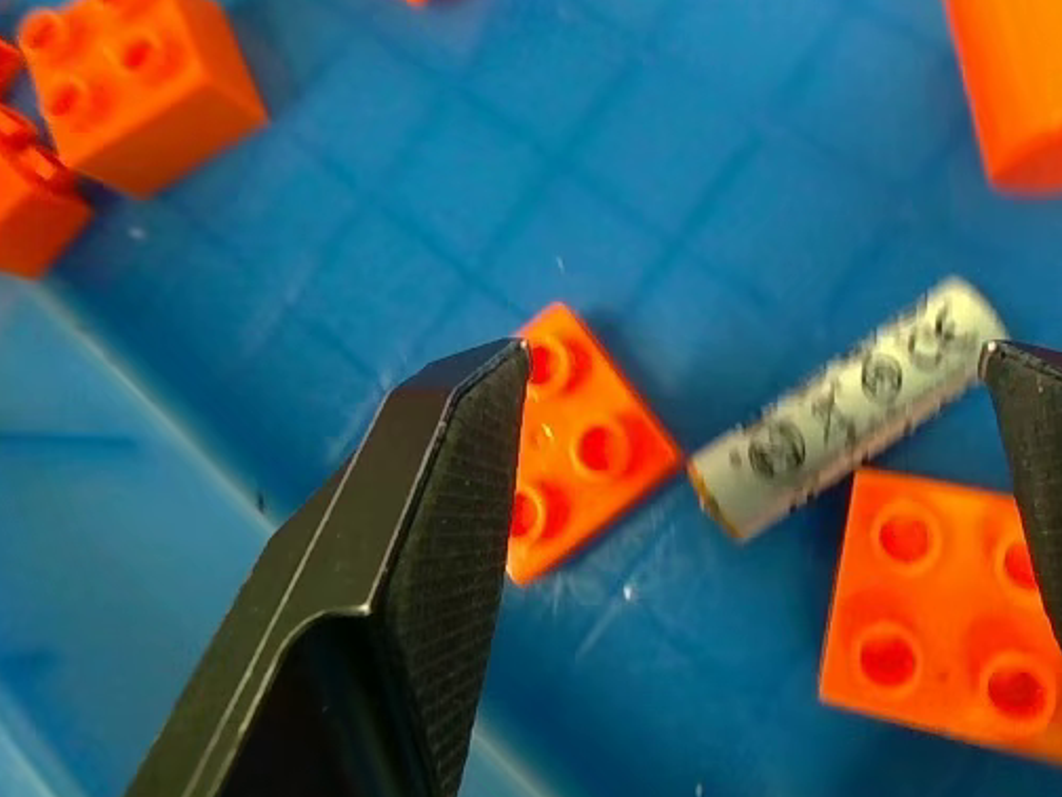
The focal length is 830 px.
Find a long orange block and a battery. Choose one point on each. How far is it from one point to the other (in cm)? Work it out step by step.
Long orange block: at (140, 74), depth ≈ 14.6 cm
Battery: at (883, 386), depth ≈ 11.5 cm
Gap across the image ≈ 13.3 cm
Depth gap = 14.6 - 11.5 = 3.1 cm
Total distance = √(gap across the image² + depth gap²) = √(13.3² + 3.1²) = 13.7 cm
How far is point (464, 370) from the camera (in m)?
0.086
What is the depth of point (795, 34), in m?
0.142
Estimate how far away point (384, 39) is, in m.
0.159
